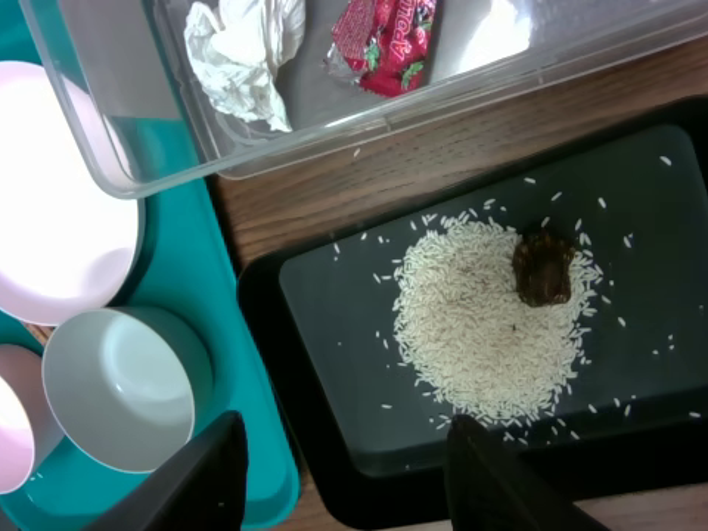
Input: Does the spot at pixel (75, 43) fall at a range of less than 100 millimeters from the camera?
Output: No.
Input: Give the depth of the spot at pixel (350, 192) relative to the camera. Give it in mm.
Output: 298 millimeters.
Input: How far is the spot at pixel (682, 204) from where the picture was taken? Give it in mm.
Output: 253 millimeters.
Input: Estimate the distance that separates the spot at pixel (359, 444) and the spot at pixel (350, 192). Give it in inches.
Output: 7 inches.
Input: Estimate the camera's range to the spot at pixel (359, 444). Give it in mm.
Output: 334 millimeters.
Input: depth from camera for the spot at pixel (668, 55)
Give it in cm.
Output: 24 centimeters.
